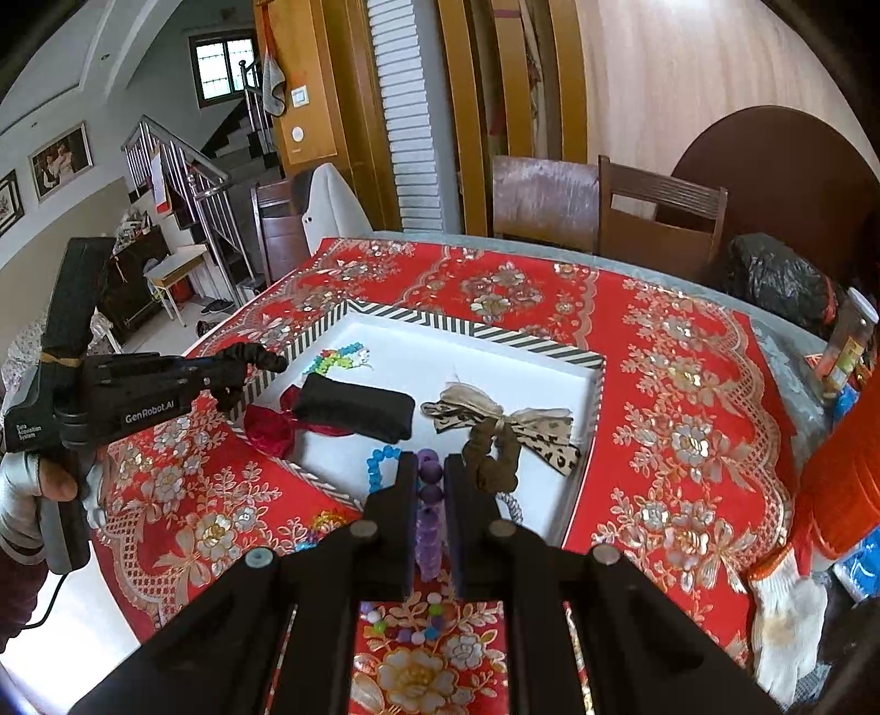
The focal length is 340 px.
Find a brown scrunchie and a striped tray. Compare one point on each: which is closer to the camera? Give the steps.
Brown scrunchie: at (493, 475), depth ≈ 23.8 cm
Striped tray: at (419, 351), depth ≈ 38.9 cm
Depths: 23.8 < 38.9
Closer: brown scrunchie
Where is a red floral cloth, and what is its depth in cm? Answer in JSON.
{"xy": [692, 455], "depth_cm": 24.1}
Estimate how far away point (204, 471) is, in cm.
29.5
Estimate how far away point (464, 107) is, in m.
0.817
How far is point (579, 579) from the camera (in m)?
0.062
